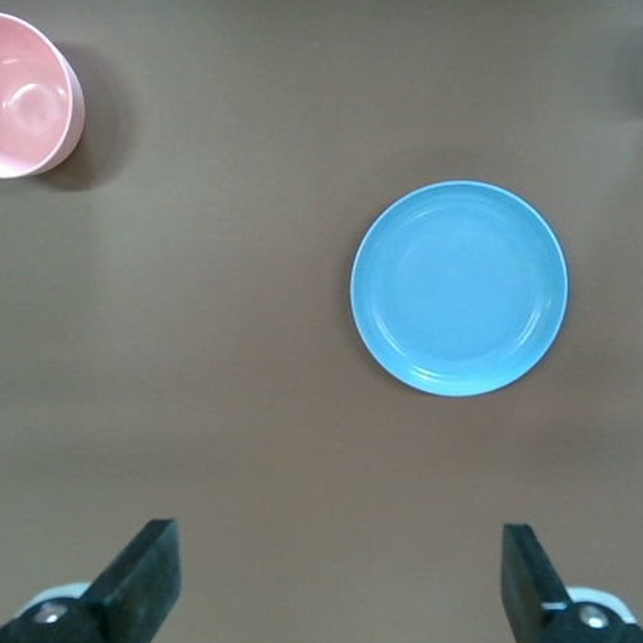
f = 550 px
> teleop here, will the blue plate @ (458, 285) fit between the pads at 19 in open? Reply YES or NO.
YES.
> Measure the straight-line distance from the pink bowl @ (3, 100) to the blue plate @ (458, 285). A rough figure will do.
18 in.
